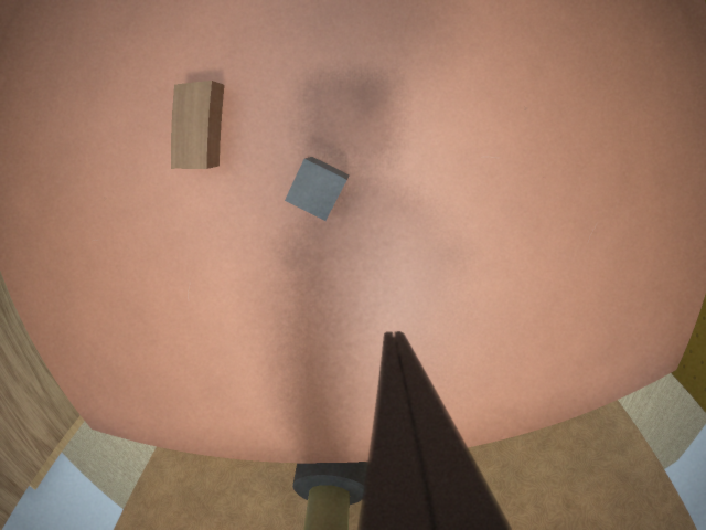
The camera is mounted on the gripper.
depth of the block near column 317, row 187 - 15.7 cm
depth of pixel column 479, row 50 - 14.4 cm
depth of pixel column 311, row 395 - 25.0 cm
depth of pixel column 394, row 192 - 18.2 cm
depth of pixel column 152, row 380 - 26.1 cm
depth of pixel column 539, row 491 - 31.0 cm
